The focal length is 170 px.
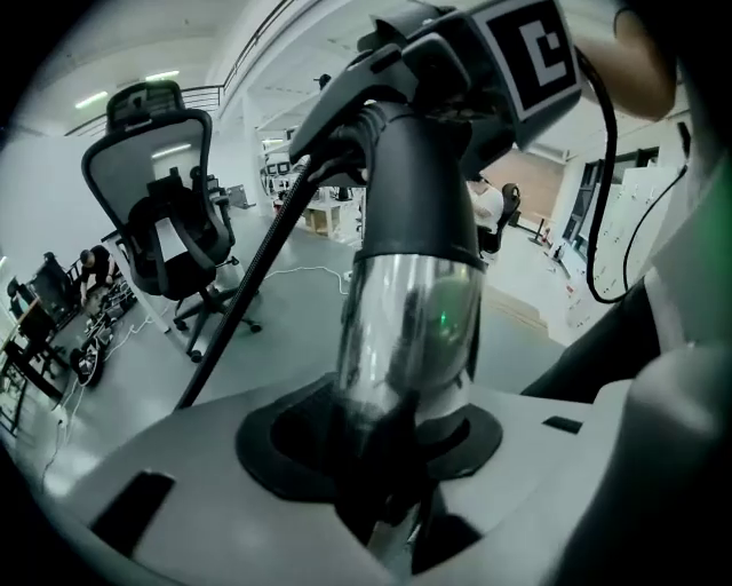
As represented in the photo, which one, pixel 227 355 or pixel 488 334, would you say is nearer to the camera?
pixel 227 355

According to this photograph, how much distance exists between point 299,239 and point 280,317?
129.8cm

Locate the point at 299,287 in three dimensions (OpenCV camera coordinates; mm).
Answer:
(-508, -9, 1286)

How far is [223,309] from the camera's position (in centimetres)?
90.1

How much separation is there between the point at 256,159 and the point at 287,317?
303.1 centimetres

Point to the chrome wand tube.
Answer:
(406, 333)

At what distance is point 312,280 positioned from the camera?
4.466 ft

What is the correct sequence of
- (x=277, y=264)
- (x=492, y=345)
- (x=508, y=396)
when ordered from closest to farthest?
1. (x=508, y=396)
2. (x=492, y=345)
3. (x=277, y=264)

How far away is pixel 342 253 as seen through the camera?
174.5cm

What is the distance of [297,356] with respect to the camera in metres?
0.844

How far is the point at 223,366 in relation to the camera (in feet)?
2.442

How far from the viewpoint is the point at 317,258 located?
166.1 cm

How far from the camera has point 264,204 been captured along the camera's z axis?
2.890 m

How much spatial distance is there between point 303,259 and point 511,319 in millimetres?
1923

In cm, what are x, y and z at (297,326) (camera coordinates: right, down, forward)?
(-40.5, 22.9, 99.6)

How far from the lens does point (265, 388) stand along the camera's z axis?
69.2cm

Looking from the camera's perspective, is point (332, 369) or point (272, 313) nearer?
point (332, 369)

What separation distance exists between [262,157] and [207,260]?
293.8 cm
